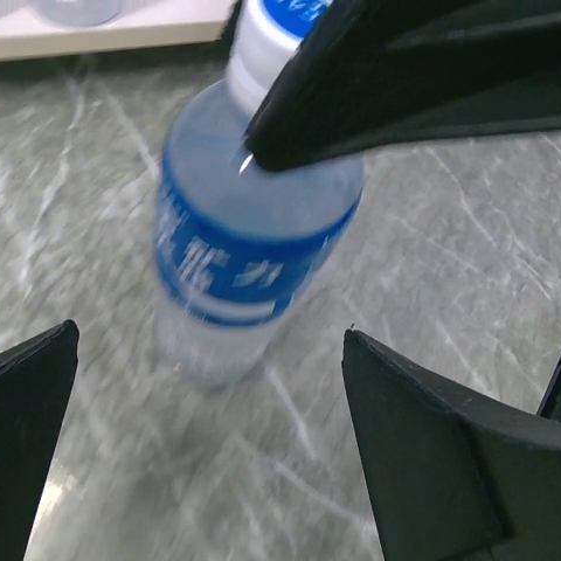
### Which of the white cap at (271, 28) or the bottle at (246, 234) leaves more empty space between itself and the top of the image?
the bottle

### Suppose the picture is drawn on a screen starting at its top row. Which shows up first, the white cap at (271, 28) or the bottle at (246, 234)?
the white cap

